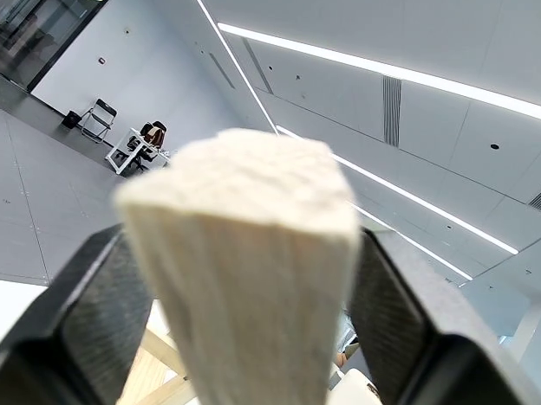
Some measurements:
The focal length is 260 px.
depth to the spot at (135, 292) ... 3 inches.
depth to the spot at (22, 315) ... 2 inches.
depth to the spot at (424, 391) ... 2 inches.
depth to the spot at (370, 369) ... 3 inches.
depth to the spot at (351, 214) ... 2 inches.
depth to the spot at (421, 356) ... 2 inches.
point-to-point distance the spot at (351, 214)–the spot at (22, 315) ... 3 inches.
